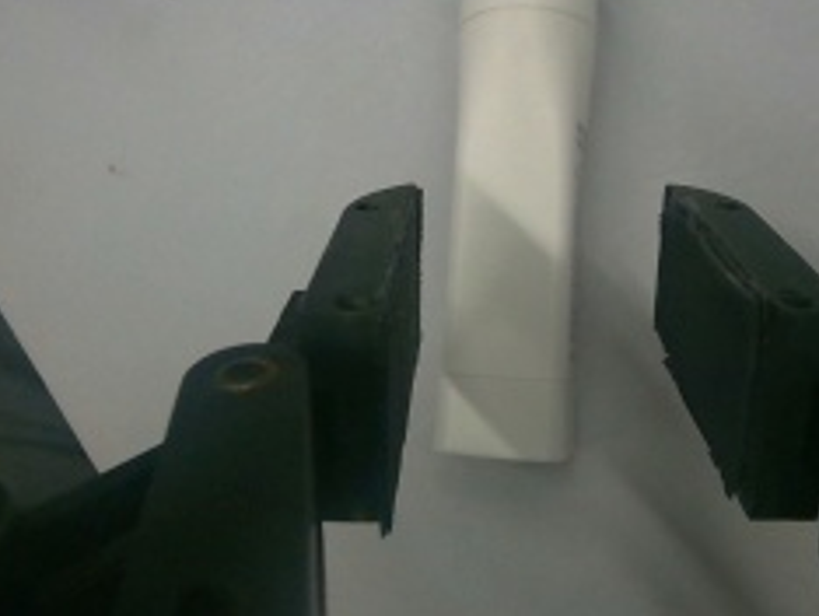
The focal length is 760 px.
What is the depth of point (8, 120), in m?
0.18
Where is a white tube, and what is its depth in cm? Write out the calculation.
Pixel: (523, 183)
Endpoints: (453, 177), (575, 185)
Size in pixels = sqrt((575 - 453)^2 + (185 - 177)^2) = 122 px
Physical size: about 2.1 cm
Depth = focal length * physical size / size in pixels = 760 * 2.1 / 122 = 13.1 cm
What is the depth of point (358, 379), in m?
0.07
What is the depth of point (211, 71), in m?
0.17
